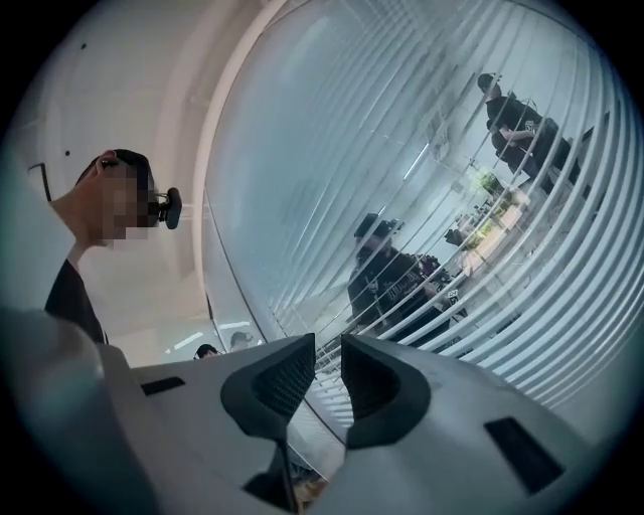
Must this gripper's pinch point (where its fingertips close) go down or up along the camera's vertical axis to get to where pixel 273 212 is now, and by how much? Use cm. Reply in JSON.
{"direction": "up", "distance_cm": 15.0}

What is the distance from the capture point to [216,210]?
593mm

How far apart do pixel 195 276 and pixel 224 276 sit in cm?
215.1

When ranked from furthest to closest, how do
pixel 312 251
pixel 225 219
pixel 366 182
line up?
pixel 225 219
pixel 312 251
pixel 366 182

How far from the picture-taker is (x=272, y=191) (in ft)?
0.985

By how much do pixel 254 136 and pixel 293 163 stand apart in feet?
0.710

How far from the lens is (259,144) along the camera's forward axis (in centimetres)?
31.5

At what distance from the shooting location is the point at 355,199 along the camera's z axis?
19.6 centimetres

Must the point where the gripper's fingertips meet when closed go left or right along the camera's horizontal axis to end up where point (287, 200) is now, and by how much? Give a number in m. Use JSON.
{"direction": "left", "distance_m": 0.065}

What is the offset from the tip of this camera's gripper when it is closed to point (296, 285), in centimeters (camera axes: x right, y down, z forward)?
(-5.0, 0.0, 19.1)

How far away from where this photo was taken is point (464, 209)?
119 millimetres

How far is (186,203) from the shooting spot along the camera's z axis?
54.98 inches

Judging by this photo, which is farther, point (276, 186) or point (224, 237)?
point (224, 237)

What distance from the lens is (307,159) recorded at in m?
0.235

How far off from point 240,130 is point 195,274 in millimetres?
2513

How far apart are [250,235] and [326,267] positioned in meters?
0.259

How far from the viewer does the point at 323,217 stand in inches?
9.11

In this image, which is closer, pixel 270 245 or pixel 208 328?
pixel 270 245

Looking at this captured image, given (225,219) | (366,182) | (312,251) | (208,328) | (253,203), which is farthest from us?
(208,328)

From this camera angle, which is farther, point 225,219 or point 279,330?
point 225,219

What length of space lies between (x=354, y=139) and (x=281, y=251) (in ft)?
0.786

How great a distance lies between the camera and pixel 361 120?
16.8 cm

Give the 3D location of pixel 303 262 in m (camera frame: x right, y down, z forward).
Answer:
(-0.039, 0.006, 0.273)

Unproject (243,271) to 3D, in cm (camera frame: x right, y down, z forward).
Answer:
(-25.8, 4.0, 44.4)

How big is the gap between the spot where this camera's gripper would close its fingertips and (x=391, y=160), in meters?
0.200

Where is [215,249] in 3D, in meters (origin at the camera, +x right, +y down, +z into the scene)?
(-0.537, -0.042, 0.657)

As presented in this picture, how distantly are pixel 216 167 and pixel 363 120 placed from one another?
2.450ft
